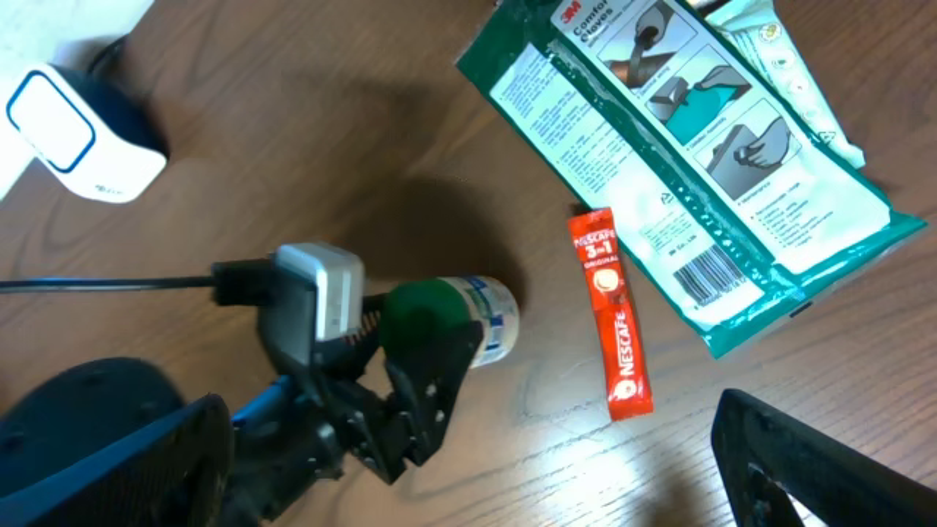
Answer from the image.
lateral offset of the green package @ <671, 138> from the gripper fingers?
Maybe 13.5 centimeters to the right.
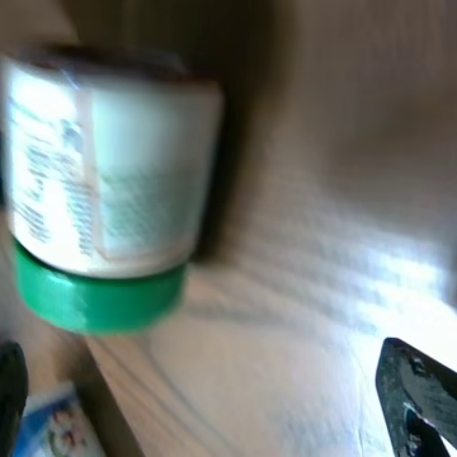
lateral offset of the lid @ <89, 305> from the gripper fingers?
Maybe 3.3 centimeters to the left.
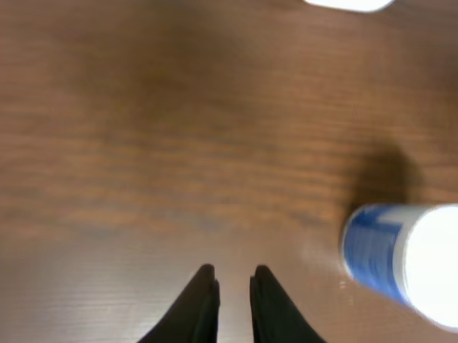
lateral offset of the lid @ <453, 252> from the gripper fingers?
Maybe 14.8 centimeters to the right.
